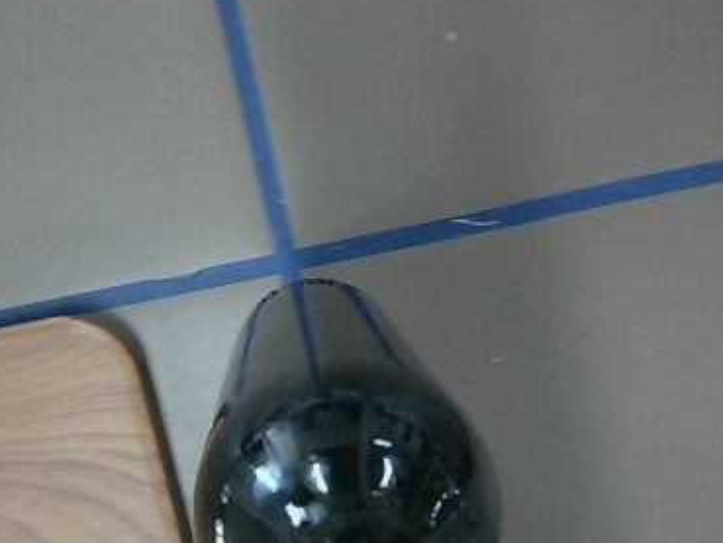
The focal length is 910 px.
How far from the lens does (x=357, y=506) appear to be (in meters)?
0.19

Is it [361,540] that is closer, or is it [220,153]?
[361,540]

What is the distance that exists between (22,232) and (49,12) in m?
0.10

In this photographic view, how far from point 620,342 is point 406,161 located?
13.4 centimetres

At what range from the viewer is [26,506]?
0.44m

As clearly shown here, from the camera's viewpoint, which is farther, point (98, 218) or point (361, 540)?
point (98, 218)

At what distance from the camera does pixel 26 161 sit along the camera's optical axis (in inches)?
16.83

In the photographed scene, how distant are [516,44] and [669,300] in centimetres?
14.0

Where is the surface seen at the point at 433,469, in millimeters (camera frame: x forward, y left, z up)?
(206, -17, -45)

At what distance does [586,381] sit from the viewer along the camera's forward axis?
44.5cm

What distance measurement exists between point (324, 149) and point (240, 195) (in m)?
0.04

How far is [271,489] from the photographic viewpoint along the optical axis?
201mm

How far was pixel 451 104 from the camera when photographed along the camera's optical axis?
1.412 ft

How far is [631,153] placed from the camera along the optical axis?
43.5cm

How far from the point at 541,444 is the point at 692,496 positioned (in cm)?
8.0

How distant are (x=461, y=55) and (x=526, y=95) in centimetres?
3.5

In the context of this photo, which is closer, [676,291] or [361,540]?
[361,540]

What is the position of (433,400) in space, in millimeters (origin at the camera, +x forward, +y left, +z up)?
(222, -18, -32)

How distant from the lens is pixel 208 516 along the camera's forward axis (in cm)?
21.2

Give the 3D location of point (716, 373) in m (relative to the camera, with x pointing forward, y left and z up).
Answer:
(0.446, -0.171, -0.050)

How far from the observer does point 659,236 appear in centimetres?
43.9
